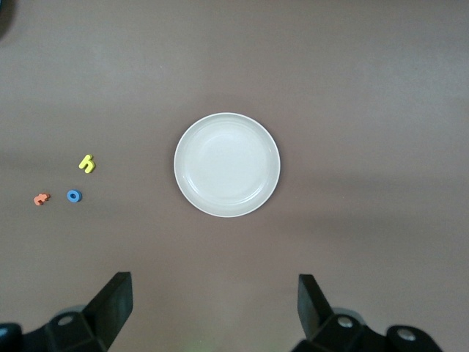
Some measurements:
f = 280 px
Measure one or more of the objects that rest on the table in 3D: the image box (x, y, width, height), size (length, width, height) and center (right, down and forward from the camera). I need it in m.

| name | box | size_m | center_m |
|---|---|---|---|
| white plate | [174, 113, 106, 104] | [0.194, 0.192, 0.018] | [-0.014, -0.019, 0.544] |

